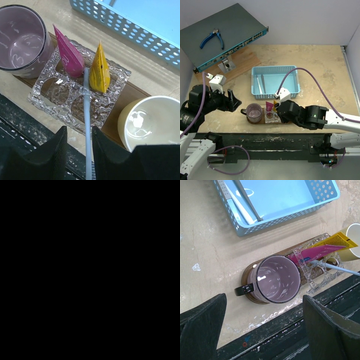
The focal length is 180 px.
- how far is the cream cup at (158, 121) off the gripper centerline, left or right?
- 118 millimetres right
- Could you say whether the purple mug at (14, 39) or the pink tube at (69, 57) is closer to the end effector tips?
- The pink tube
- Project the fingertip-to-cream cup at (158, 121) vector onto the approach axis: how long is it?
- Approx. 73 millimetres
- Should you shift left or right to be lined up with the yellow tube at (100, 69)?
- Right
